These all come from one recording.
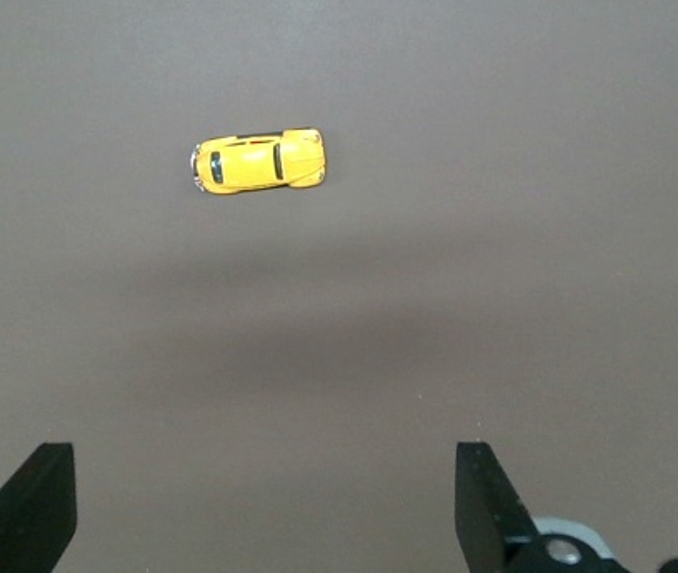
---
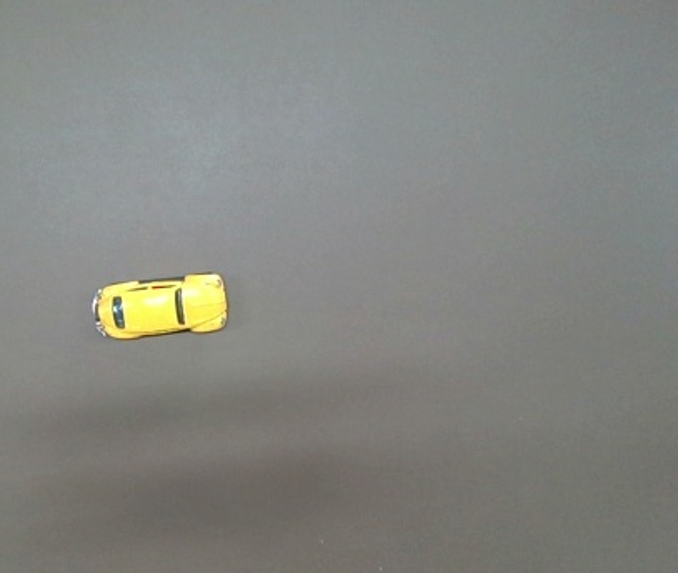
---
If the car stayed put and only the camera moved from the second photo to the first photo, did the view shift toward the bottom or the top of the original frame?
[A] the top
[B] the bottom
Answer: B
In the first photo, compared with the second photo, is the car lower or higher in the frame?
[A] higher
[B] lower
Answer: A
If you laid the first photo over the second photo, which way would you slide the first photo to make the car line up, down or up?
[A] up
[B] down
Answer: B
